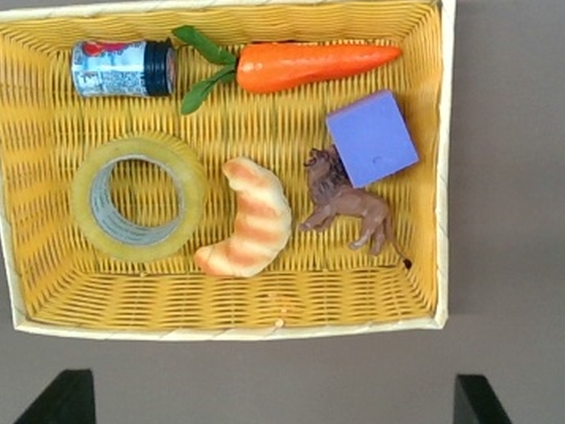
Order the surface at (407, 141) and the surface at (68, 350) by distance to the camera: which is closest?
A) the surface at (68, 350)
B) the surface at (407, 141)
B

